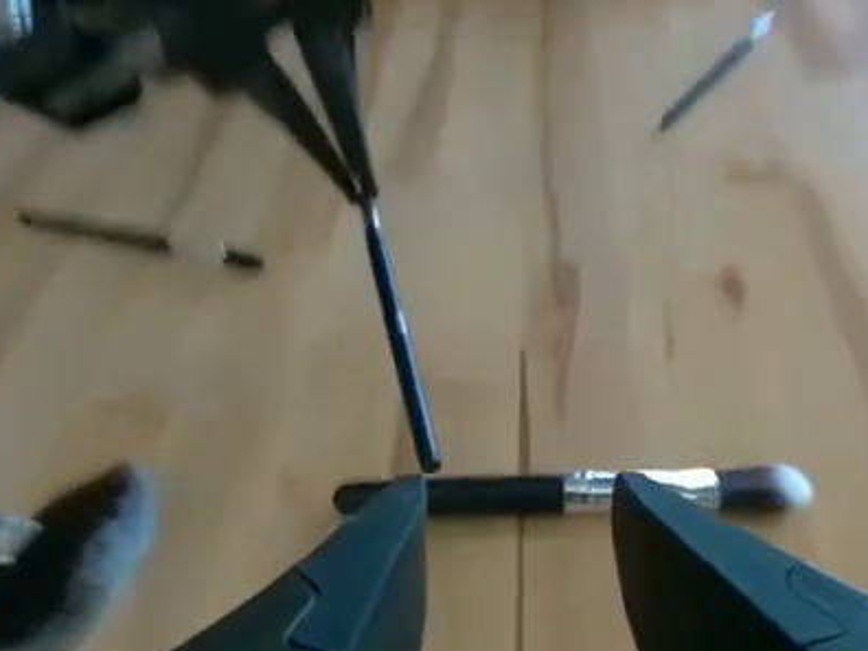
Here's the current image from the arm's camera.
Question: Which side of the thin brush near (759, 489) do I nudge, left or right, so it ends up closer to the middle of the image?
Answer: right

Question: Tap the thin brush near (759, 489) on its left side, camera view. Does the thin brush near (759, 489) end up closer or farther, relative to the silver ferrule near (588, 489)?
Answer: farther

